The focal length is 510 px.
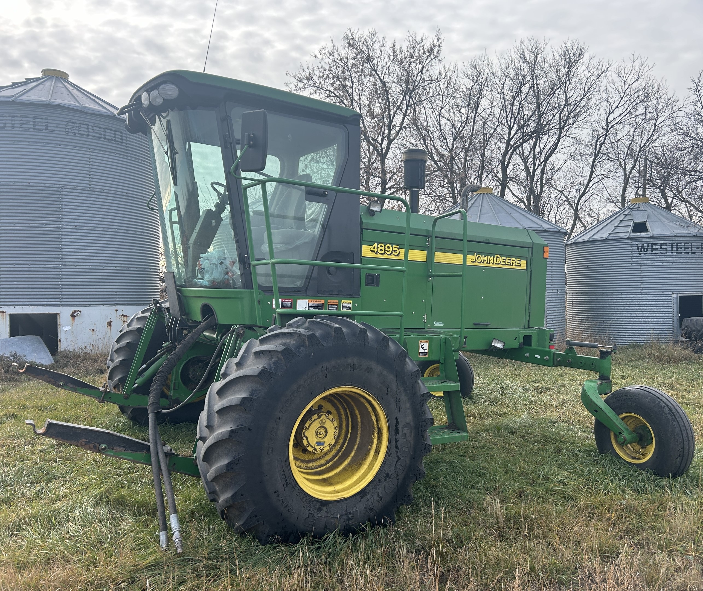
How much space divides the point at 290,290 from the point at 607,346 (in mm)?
3204

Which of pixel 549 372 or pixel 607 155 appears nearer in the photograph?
pixel 549 372

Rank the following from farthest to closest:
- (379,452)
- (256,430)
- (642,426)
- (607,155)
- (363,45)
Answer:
(607,155)
(363,45)
(642,426)
(379,452)
(256,430)

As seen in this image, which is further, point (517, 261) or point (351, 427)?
point (517, 261)

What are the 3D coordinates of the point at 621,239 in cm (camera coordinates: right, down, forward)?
(815, -169, 1533)

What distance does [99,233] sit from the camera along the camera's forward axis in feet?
35.1

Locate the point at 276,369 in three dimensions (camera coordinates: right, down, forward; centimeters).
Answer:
(-44, 44, 298)

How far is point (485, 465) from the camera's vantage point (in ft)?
14.9

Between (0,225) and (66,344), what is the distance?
2.62 meters

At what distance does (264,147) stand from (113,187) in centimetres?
898

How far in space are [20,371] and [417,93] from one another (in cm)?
2100

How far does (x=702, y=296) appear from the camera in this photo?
1478 cm

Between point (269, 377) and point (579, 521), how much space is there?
2.29 metres

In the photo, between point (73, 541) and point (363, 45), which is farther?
point (363, 45)

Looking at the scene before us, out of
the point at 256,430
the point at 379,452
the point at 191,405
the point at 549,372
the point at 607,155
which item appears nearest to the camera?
the point at 256,430

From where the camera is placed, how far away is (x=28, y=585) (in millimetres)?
2496

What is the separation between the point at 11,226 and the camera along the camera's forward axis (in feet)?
32.6

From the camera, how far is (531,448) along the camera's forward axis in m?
5.16

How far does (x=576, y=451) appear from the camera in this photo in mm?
5051

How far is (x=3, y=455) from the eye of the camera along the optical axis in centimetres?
458

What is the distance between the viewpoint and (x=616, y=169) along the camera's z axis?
26.3 meters

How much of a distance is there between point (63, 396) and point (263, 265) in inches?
192

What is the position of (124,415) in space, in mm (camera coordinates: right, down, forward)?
(-2609, 1373, 5812)
